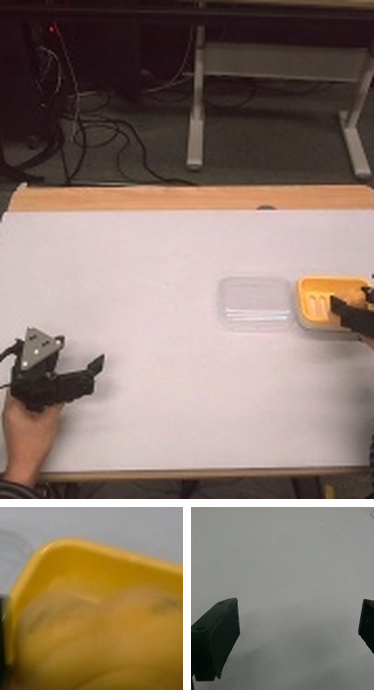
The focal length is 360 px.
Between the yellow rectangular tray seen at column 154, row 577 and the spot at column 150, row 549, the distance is 5.6 cm.
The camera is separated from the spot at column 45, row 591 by 19.3 cm.
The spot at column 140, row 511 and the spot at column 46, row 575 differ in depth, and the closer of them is the spot at column 46, row 575.
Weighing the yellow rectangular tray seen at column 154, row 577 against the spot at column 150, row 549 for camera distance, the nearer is the yellow rectangular tray seen at column 154, row 577.
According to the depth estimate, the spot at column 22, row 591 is 17.4 cm from the camera.
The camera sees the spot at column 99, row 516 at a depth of 25.3 cm.
